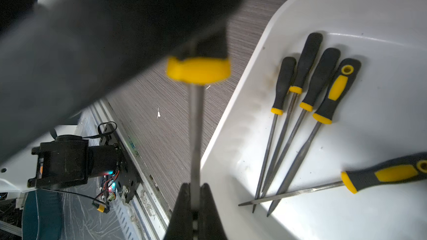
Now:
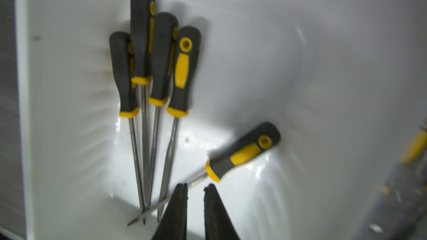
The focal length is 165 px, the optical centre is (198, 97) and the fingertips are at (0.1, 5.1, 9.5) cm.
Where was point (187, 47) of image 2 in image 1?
[348, 71]
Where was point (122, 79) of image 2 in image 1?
[282, 86]
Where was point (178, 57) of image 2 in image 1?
[337, 77]
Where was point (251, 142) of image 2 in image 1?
[406, 163]
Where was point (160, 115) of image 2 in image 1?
[304, 118]
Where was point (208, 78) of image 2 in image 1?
[360, 100]
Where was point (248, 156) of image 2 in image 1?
[399, 176]
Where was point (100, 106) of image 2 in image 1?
[256, 101]
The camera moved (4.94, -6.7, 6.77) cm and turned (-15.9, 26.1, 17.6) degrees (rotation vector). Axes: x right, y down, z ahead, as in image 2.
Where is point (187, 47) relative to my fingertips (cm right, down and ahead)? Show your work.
Match in image 1: (348, 71)
Lens distortion: small
Without the rotation = (348, 71) rotated by (15.9, -26.1, -17.6) degrees = (237, 4)
Shift in x = 237 - 187 = 50 px
Pixels from centre = 237 - 198 = 39 px
Depth = (focal length · move right - pixels from centre · move ahead) / shift = (165 · 4.94 - 39 · 6.77) / 50 = (815.1 - 264.03) / 50 = 551.07 / 50 = 11.0 cm
Right of the camera ≈ -0.8 cm
Down from the camera ≈ -3.1 cm
From the fingertips = (right, down, depth) - fingertips = (-0.8, -3.1, 11.0) - (0.1, 5.1, 9.5) = (-0.9, -8.2, 1.5) cm
Between the fingers? no
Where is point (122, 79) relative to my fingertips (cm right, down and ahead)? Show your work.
Match in image 1: (282, 86)
Lens distortion: small
Without the rotation = (282, 86) rotated by (15.9, -26.1, -17.6) degrees = (190, 28)
Shift in x = 190 - 122 = 68 px
Pixels from centre = 190 - 198 = -8 px
Depth = (focal length · move right - pixels from centre · move ahead) / shift = (165 · 4.94 - (-8) · 6.77) / 68 = (815.1 - (-54.16)) / 68 = 869.26 / 68 = 12.8 cm
Right of the camera = (x - centre x) · depth / focal length = (122 - 198) · 12.8 / 165 = -5.9 cm
Down from the camera = (y - centre y) · depth / focal length = (79 - 97) · 12.8 / 165 = -1.4 cm
From the fingertips = (right, down, depth) - fingertips = (-5.9, -1.4, 12.8) - (0.1, 5.1, 9.5) = (-6.0, -6.5, 3.3) cm
Between the fingers? no
